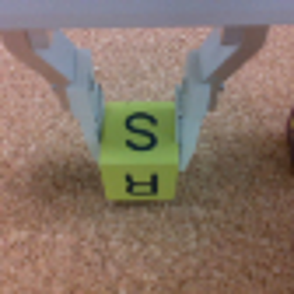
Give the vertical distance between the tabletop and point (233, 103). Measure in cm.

0.0

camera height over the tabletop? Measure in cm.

16.4

